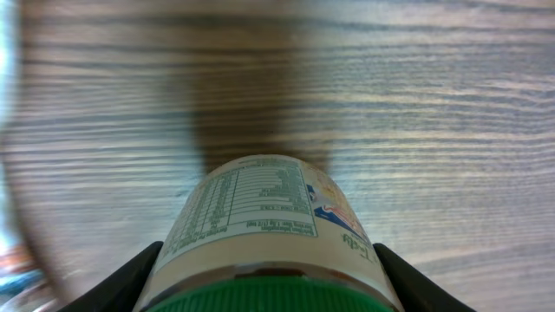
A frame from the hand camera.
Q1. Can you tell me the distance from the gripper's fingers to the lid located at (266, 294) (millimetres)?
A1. 43 mm

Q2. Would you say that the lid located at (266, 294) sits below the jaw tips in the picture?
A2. yes

